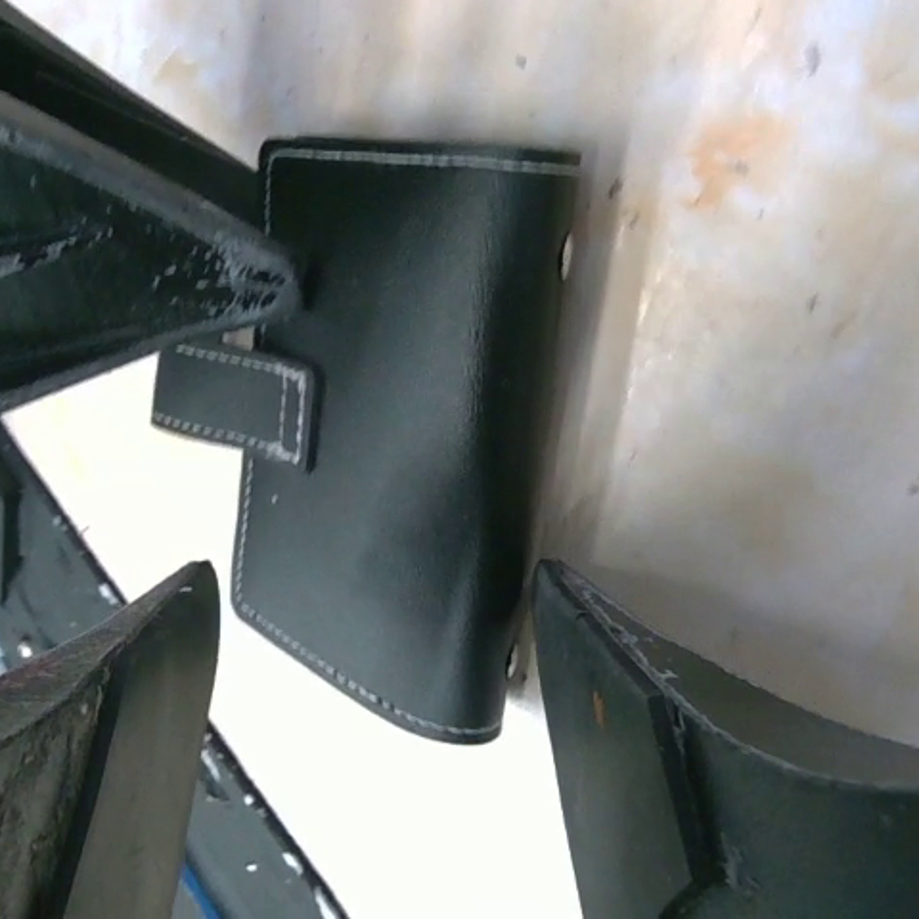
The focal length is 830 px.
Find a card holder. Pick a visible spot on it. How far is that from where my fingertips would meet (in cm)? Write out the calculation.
Where the fingertips would meet: pixel (378, 579), depth: about 14.9 cm
Card holder: pixel (380, 403), depth: about 15.1 cm
Ahead = object depth - fingertip depth = 15.1 - 14.9 = 0.2 cm
Right of the fingertips: about 0.0 cm
Down from the fingertips: about -3.2 cm
Straight-line distance = sqrt(ahead^2 + right^2 + down^2) = sqrt(0.2^2 + 0.0^2 + (-3.2)^2) = 3.2 cm
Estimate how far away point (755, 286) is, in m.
0.12
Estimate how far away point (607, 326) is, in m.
0.13
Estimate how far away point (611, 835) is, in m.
0.10
